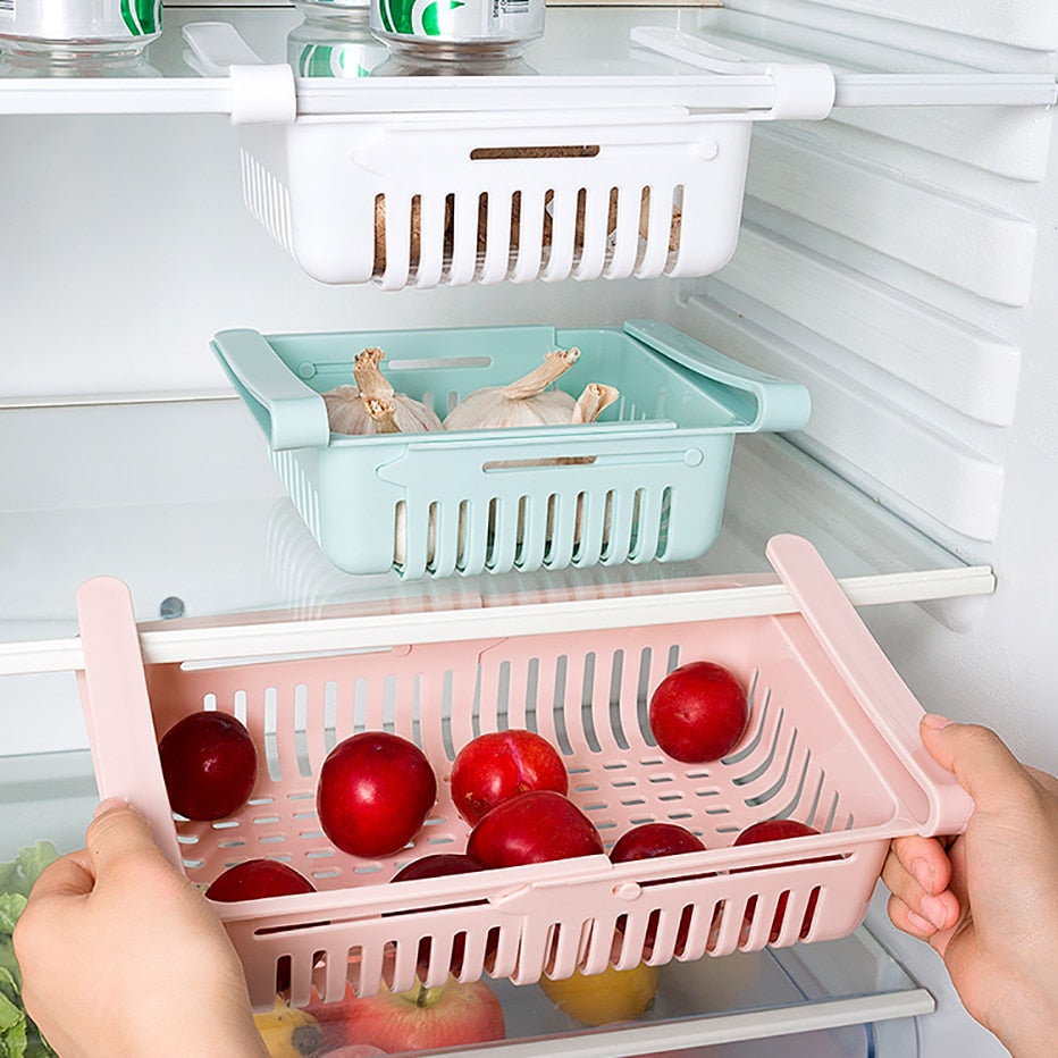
Give me the longest visible dimension of the pink storage basket located at (616,781). No need to be exact.
~30 cm

Tell me how far into the scene the pink storage basket located at (616,781) sits, measured from the camera. No need to be exact.
~82 cm

How far from the camera would you say the mint green storage basket located at (512,470) is? No need to be exact.
~76 cm

How much distance separates the camera from the food item in basket located at (534,831)? No need to be exact.
~72 cm

What is the longest measurement of the mint green storage basket located at (512,470)? No need to be exact.
~19 cm

